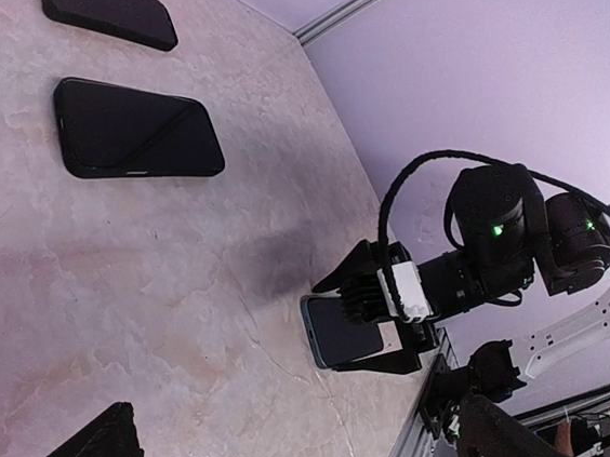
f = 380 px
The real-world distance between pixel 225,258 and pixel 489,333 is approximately 25.8 in.
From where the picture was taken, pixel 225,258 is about 11.7 in away.
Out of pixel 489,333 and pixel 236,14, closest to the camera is pixel 236,14.
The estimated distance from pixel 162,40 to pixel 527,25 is 27.6 in.
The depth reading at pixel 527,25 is 24.2 in.
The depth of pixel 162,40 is 12.8 in.
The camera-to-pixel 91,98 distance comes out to 8.8 in.
